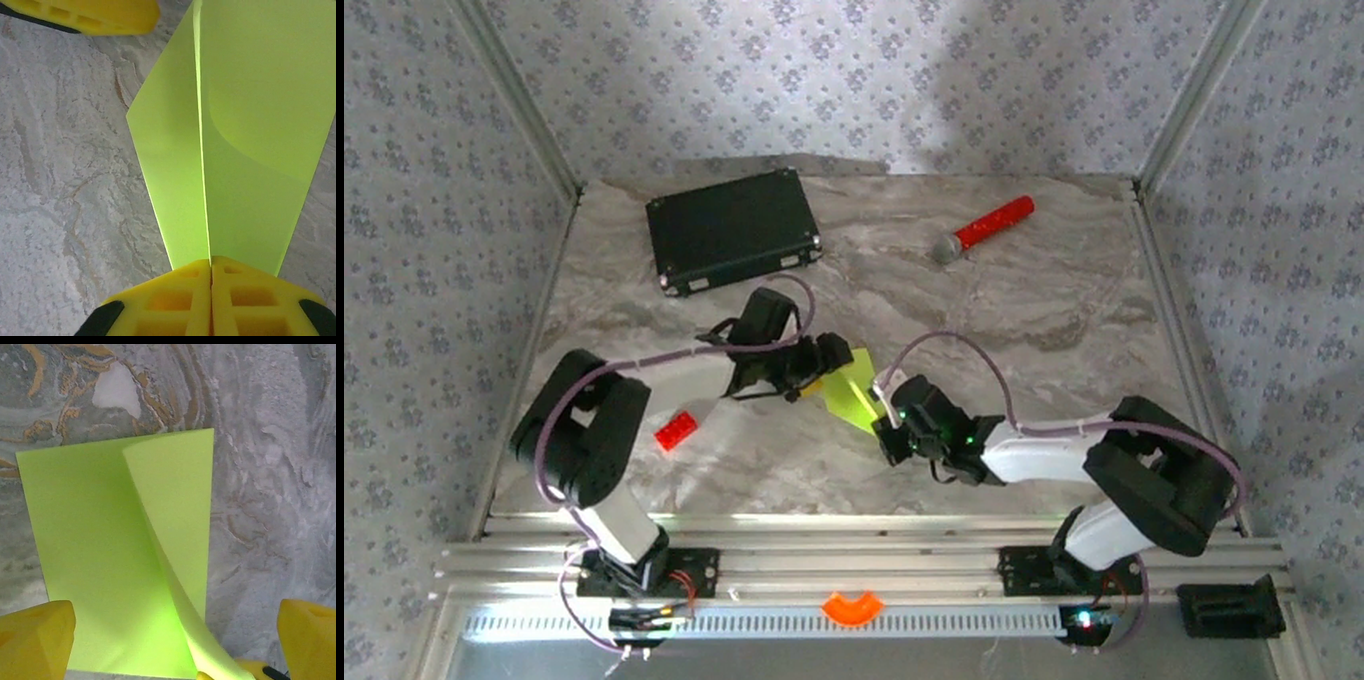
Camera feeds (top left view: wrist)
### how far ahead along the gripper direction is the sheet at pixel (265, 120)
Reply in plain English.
For the fingertips to be even with the sheet at pixel (265, 120), the arm must advance 5.6 centimeters.

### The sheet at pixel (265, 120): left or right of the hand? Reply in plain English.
To reach the sheet at pixel (265, 120), the hand has to go right.

